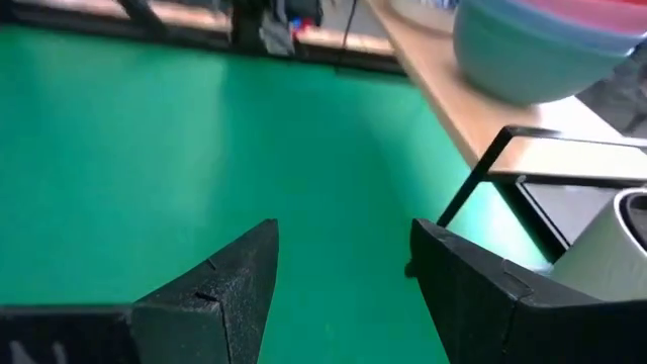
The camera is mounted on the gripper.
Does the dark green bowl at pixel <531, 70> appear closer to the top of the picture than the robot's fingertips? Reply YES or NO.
YES.
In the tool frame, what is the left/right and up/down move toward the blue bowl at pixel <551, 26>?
That's 6.1 inches right and 3.1 inches up.
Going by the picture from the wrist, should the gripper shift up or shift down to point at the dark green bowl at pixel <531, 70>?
I'd say up.
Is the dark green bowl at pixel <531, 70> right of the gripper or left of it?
The answer is right.
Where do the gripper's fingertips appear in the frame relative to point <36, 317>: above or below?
The gripper's fingertips appear above point <36, 317> in the frame.
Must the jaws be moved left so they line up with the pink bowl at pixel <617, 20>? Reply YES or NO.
NO
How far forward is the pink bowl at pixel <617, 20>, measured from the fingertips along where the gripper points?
6.1 inches more.
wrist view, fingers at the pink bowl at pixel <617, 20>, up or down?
Up from the camera's view.
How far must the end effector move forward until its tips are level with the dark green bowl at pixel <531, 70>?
About 7.2 inches, forward only.
